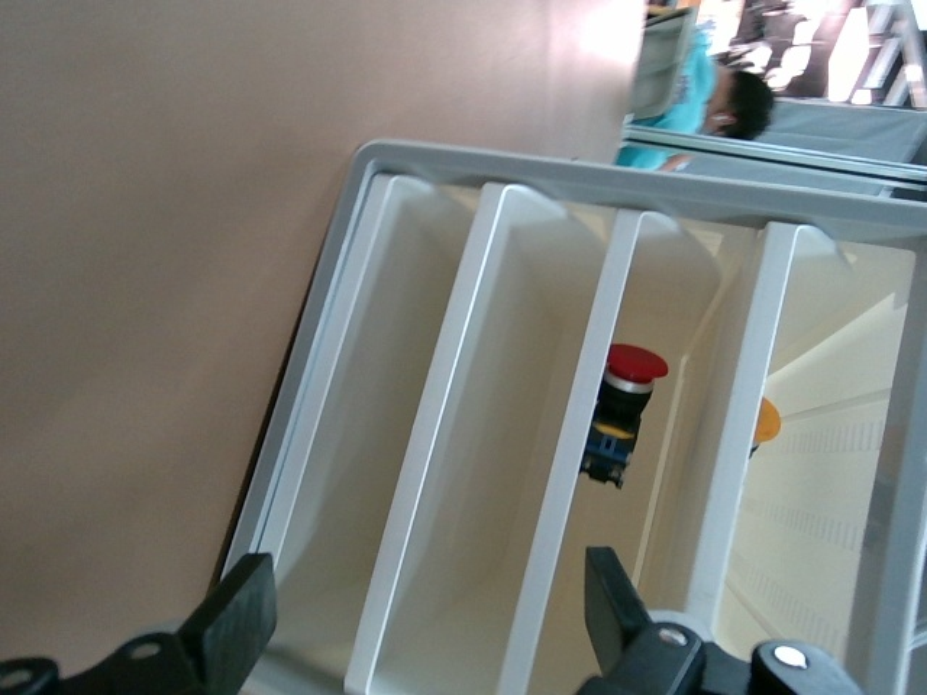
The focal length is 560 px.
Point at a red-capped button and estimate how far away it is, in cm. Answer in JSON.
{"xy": [626, 414], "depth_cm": 31.6}
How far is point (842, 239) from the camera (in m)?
0.25
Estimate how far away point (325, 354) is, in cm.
28.6
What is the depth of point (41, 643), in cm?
19.7
